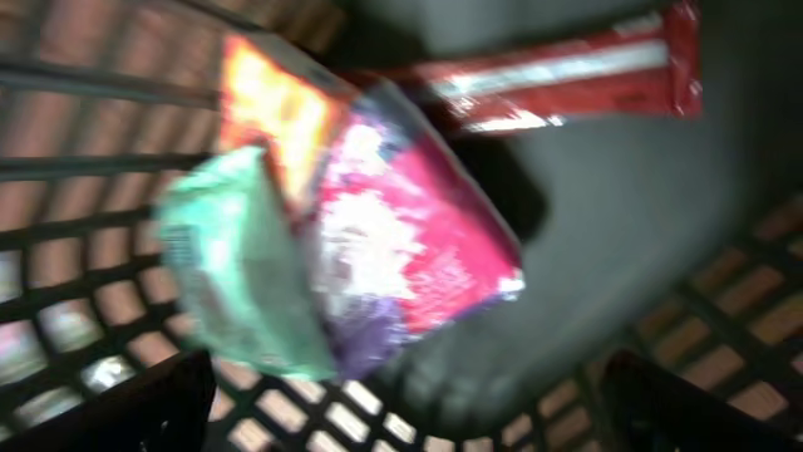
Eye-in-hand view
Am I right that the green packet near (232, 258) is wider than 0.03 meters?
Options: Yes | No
Yes
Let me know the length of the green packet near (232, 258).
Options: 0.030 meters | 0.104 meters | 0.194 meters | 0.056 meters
0.104 meters
